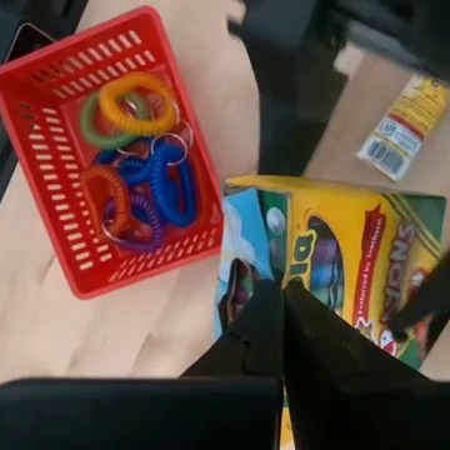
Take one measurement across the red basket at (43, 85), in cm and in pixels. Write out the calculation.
True size ~ 15.3 cm
Edges: (69, 38), (158, 273)
Size in pixels = sqrt((158 - 69)**2 + (273 - 38)**2) = 251 px
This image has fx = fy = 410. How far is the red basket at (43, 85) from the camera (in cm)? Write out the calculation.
Distance = focal length * true size / size in pixels = 410 * 15.3 / 251 = 25.0 cm
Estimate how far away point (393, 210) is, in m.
0.143
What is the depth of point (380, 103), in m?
0.286
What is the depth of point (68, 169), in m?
0.288
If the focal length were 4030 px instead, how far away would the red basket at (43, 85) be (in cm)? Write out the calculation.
Distance = focal length * true size / size in pixels = 4030 * 15.3 / 251 = 245.7 cm
